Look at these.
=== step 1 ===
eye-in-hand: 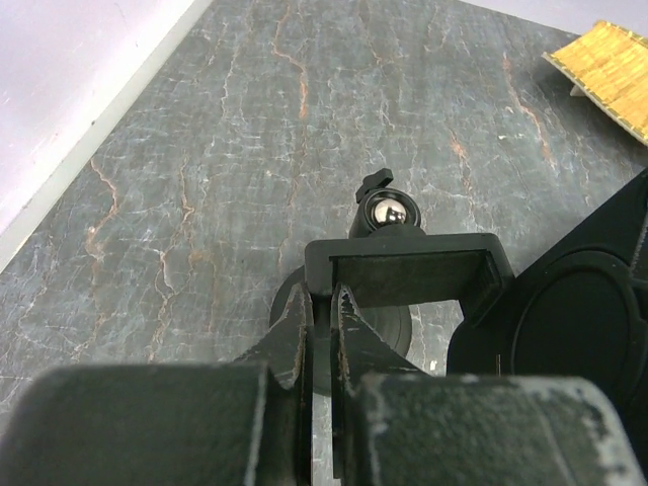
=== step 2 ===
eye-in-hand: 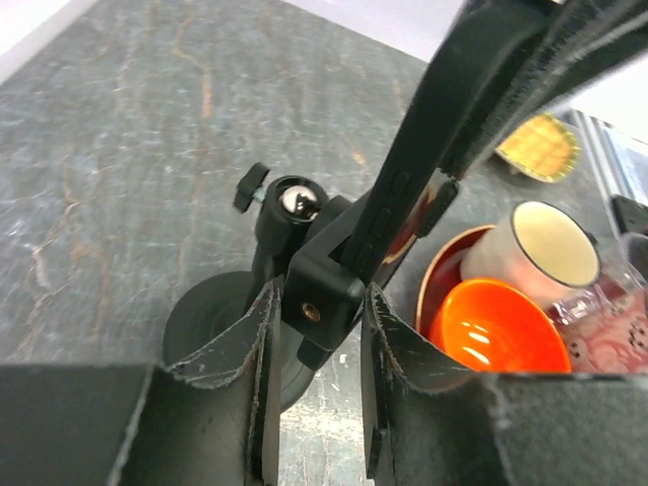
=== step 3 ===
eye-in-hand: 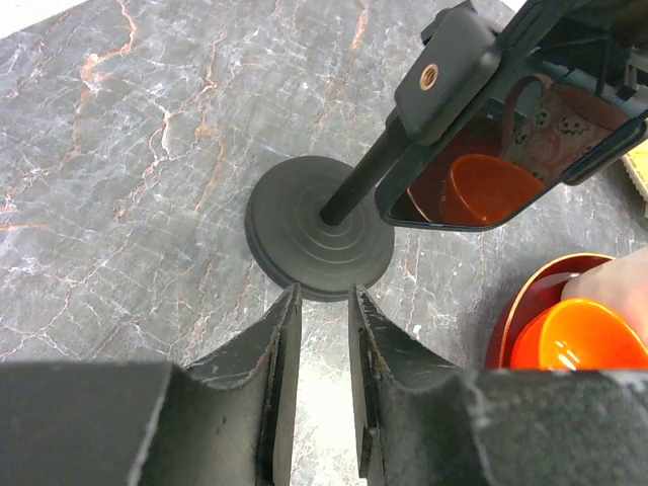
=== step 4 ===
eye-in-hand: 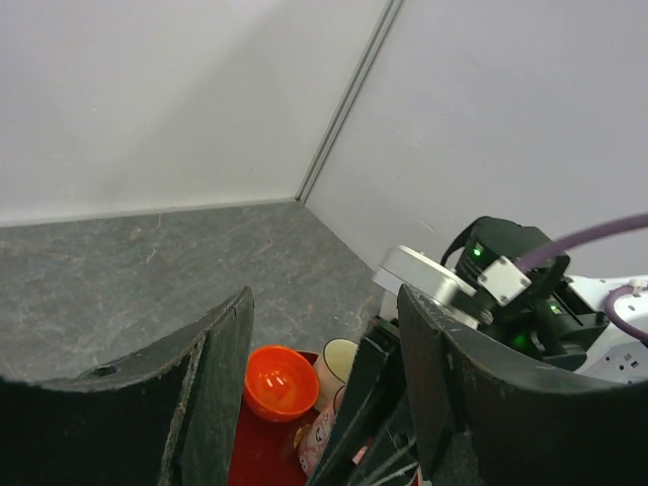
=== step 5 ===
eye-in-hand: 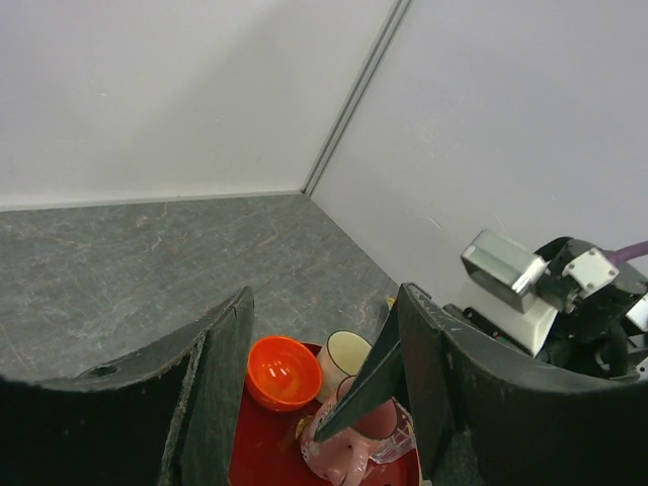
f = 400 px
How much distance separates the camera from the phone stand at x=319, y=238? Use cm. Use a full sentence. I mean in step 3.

Looking through the camera, the phone stand at x=319, y=238 is about 27.6 centimetres away.

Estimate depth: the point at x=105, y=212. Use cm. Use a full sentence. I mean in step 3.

Measured from the camera, the point at x=105, y=212 is 24.5 centimetres away.

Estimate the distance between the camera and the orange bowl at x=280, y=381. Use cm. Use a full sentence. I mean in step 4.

The image puts the orange bowl at x=280, y=381 at a depth of 57.3 centimetres.

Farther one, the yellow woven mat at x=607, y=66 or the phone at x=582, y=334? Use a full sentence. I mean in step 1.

Checking the yellow woven mat at x=607, y=66 against the phone at x=582, y=334, the farther from the camera turns out to be the yellow woven mat.

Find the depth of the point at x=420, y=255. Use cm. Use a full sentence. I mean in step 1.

Relative to the camera, the point at x=420, y=255 sits at a depth of 14.1 centimetres.

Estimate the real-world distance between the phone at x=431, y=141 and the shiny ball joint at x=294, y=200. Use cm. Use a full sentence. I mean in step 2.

The vector from the phone at x=431, y=141 to the shiny ball joint at x=294, y=200 has a length of 7.8 centimetres.

